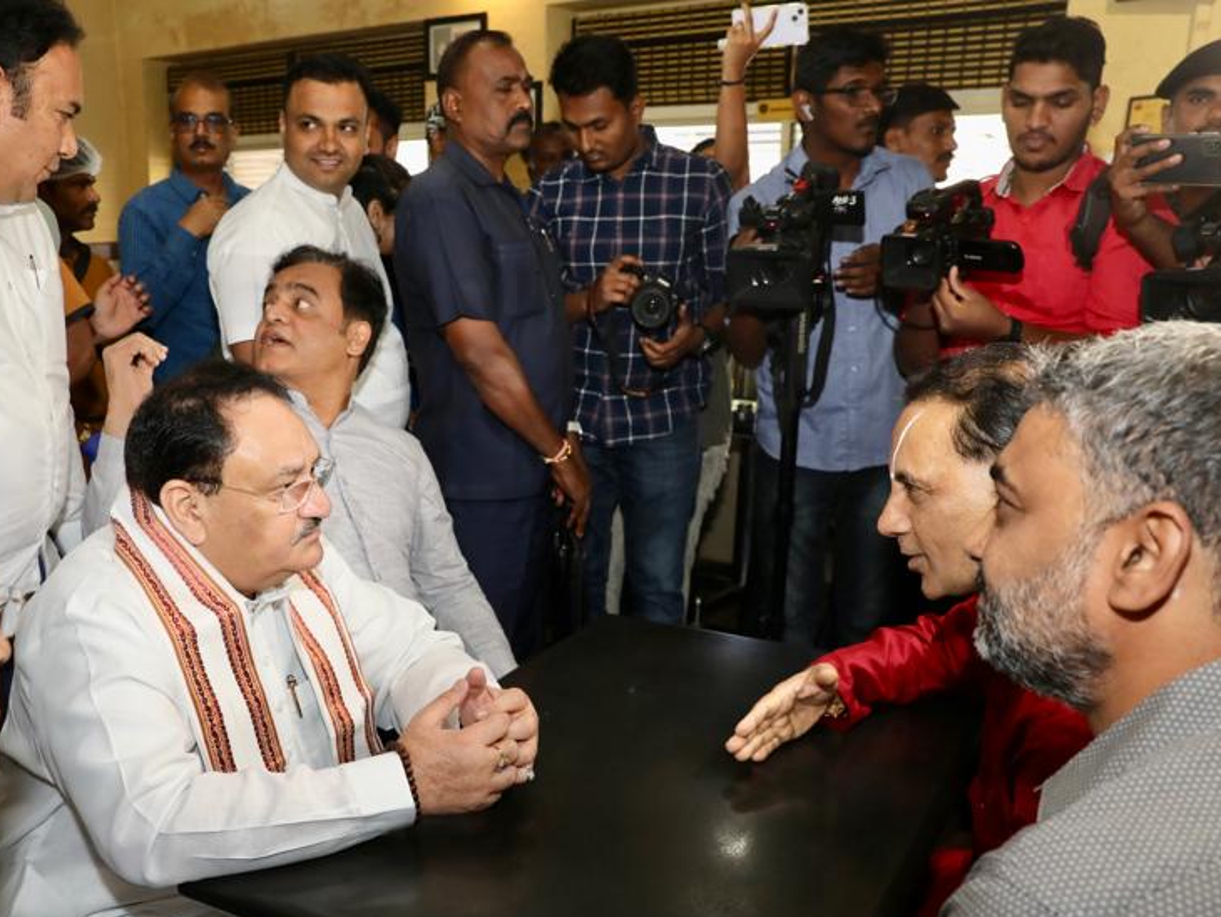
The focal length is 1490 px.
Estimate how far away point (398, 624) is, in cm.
215.0
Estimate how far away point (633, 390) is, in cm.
329.1
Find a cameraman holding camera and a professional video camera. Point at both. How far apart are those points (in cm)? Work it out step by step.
Cameraman holding camera: pixel (852, 372), depth ~ 316.5 cm
Professional video camera: pixel (790, 243), depth ~ 289.6 cm
Difference across the image ~ 28.3 cm
Depth difference = 316.5 - 289.6 = 26.9 cm
Total distance = sqrt(difference across the image**2 + depth difference**2) = sqrt(28.3**2 + 26.9**2) = 39.0 cm
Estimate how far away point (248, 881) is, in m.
1.71
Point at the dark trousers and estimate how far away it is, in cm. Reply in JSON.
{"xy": [643, 521], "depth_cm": 337.5}
